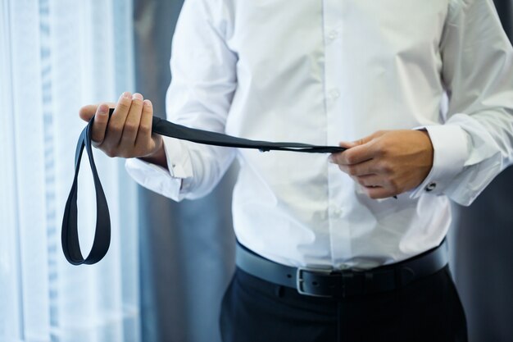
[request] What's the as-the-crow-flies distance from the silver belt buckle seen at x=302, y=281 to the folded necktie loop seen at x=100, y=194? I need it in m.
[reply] roughly 0.331 meters
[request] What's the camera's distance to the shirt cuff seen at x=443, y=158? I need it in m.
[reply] roughly 0.959 meters
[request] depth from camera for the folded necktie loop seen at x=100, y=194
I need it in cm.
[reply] roughly 82.3 centimeters
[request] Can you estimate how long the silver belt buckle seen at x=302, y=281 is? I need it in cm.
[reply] roughly 5.9 centimeters
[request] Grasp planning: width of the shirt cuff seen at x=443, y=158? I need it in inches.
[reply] roughly 3.2 inches
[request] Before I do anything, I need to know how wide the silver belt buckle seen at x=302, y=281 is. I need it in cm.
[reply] roughly 3.7 centimeters
